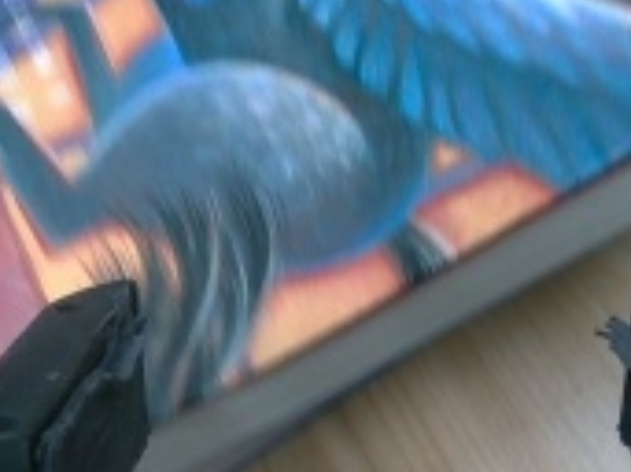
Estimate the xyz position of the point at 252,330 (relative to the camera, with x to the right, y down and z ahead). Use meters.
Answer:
(-0.009, 0.013, 0.112)

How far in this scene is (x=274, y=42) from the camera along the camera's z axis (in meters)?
0.144

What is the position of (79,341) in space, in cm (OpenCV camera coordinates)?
(-2.3, 1.0, 7.8)

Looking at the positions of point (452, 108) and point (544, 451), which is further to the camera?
point (544, 451)

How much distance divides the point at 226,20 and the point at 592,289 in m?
0.091

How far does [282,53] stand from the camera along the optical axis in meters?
0.142

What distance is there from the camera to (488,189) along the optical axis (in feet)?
0.391

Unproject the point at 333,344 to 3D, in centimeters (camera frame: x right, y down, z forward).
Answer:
(0.3, 1.6, 11.4)

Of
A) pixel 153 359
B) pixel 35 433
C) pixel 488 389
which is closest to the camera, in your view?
pixel 35 433

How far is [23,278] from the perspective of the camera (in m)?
0.121

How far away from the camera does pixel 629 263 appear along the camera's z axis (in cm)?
16.9

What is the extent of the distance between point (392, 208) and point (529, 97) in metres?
0.030

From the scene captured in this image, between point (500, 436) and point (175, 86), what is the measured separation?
3.48 inches

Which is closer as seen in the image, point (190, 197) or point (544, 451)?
point (190, 197)

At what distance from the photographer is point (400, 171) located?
124 mm

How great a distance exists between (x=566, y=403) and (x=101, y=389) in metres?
0.106

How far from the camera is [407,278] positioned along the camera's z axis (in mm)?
113

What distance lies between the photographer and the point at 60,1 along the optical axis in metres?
0.155

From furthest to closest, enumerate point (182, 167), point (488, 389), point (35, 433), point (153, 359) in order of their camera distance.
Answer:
point (488, 389) > point (182, 167) > point (153, 359) > point (35, 433)

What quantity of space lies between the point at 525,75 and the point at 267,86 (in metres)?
0.043

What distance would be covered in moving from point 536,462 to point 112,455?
3.76 inches

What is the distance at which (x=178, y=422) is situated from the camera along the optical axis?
107 mm

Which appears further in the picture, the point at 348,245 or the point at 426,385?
the point at 426,385
